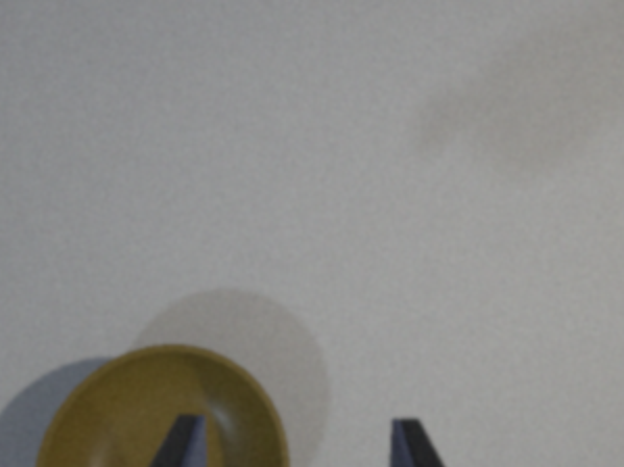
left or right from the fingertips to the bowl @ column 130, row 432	left
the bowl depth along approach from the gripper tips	10.7 cm
